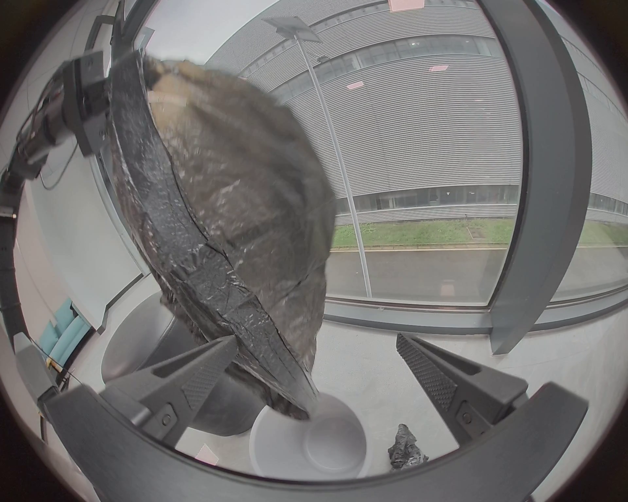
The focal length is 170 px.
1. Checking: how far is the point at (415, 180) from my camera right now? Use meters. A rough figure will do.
0.35 meters
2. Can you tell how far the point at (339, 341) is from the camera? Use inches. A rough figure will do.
23 inches
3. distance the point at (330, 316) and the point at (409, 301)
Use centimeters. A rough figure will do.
31 centimeters
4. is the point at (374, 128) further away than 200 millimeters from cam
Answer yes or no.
Yes
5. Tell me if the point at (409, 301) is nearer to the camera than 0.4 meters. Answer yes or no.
No
